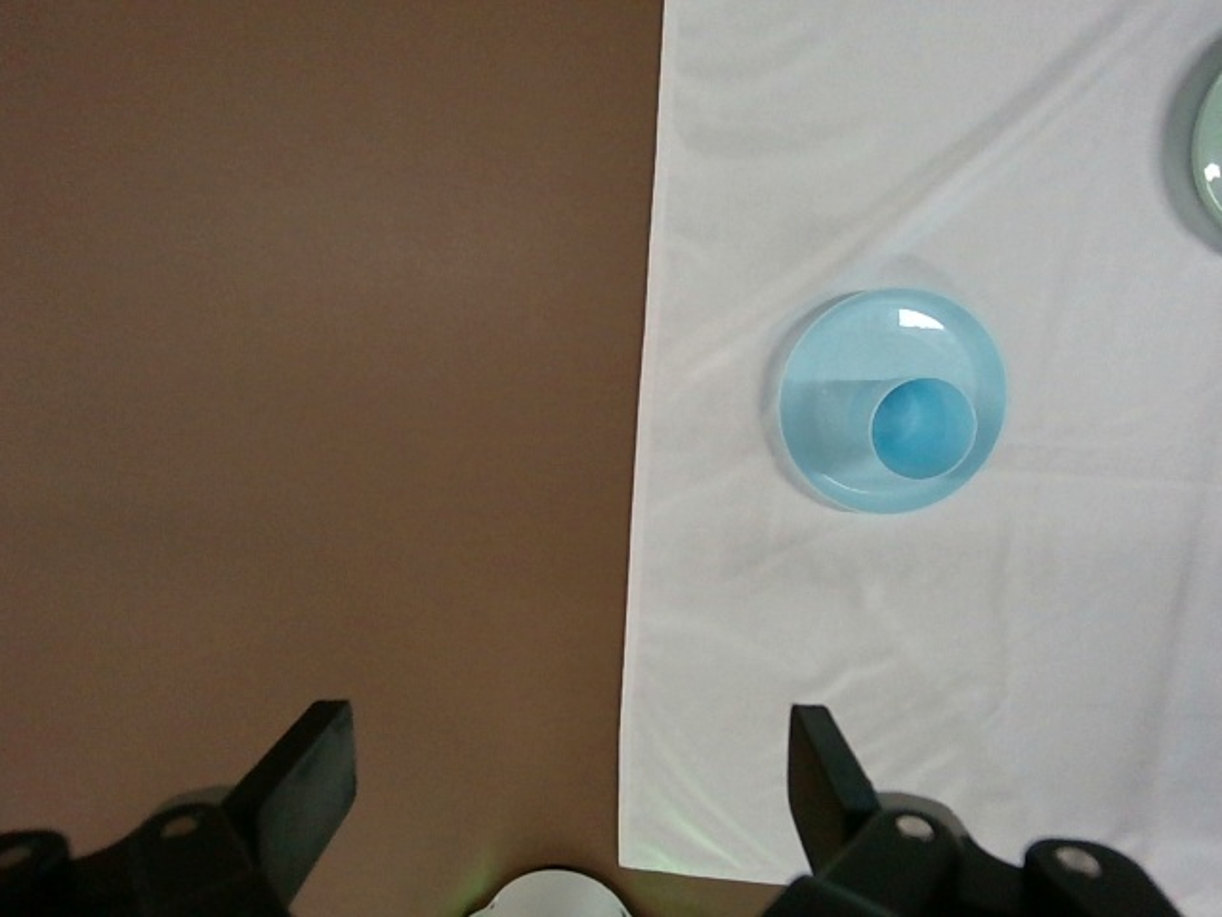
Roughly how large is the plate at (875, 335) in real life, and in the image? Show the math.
Real span ~ 18.7 cm
Edges: (778, 401), (1005, 401)
Span in the image = 1005 - 778 = 227 px
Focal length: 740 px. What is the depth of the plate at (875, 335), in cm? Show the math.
Depth = focal length * real span / span in the image = 740 * 18.7 / 227 = 61.0 cm
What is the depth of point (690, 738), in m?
0.674
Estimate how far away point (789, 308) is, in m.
0.599
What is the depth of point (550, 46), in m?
0.569
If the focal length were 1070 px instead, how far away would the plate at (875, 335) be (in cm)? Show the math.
Depth = focal length * real span / span in the image = 1070 * 18.7 / 227 = 88.1 cm
